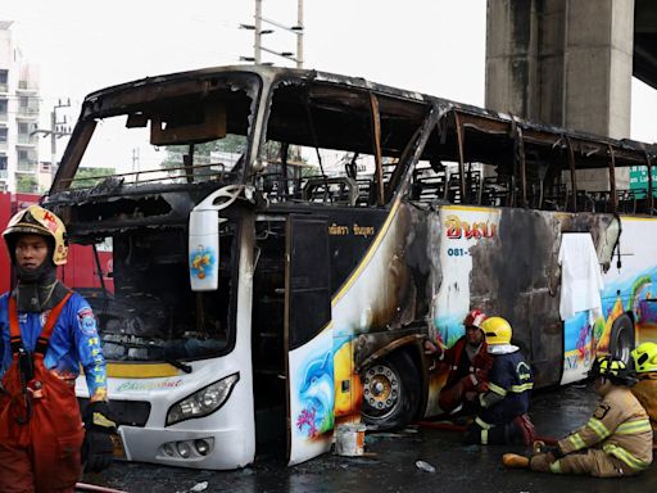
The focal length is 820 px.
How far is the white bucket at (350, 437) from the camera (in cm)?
728.9
